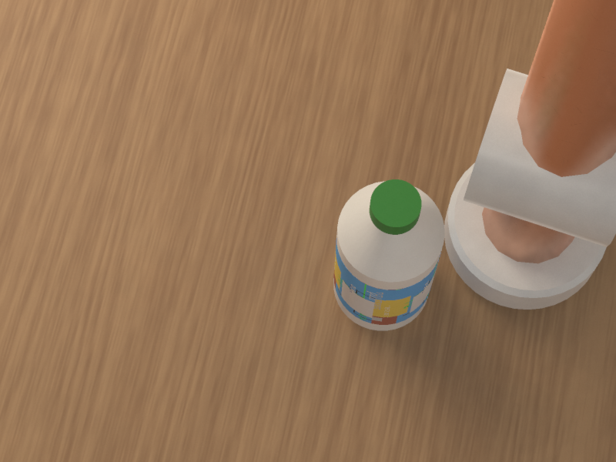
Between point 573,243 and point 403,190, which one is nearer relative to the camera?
point 403,190

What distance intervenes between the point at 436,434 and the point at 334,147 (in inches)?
8.56

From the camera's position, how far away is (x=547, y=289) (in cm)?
92.2

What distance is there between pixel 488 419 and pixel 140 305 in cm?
24.8

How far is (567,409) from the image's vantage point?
93.0cm

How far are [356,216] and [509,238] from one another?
0.389 ft

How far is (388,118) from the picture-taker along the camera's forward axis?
100.2cm

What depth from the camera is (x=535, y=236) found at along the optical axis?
87.9 cm

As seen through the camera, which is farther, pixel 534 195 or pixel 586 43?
pixel 534 195

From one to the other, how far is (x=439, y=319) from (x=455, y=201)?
0.08 meters

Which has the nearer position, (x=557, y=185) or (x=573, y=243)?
(x=557, y=185)

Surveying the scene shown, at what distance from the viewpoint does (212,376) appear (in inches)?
36.89

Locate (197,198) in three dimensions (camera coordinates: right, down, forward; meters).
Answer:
(-0.078, -0.023, 0.980)

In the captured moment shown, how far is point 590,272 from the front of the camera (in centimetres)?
93.0

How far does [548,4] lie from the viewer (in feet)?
3.39

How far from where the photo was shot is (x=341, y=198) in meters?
0.98

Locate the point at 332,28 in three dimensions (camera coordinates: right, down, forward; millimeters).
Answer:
(18, -150, 1026)
